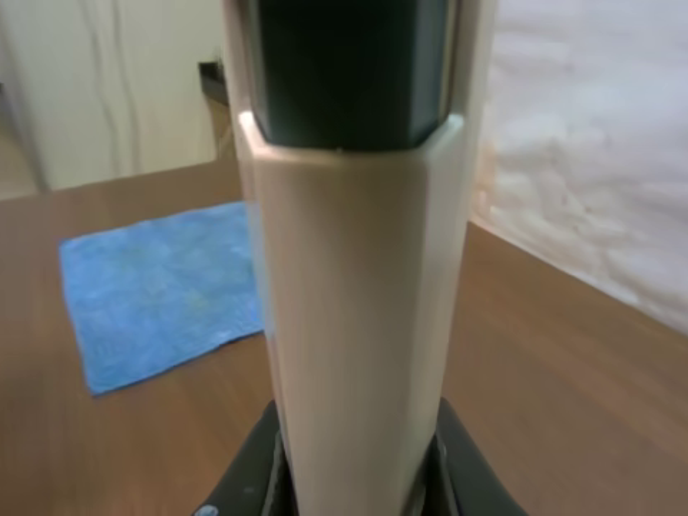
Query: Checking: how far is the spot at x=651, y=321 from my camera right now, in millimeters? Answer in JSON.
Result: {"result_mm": 454}
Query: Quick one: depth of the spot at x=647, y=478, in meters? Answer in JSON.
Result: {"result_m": 0.31}
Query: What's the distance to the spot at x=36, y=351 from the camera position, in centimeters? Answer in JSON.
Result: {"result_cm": 42}
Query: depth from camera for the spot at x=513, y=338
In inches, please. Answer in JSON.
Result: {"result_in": 17}
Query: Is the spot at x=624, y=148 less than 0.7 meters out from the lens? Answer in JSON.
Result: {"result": true}
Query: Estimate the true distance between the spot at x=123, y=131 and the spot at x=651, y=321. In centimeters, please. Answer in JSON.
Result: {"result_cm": 149}
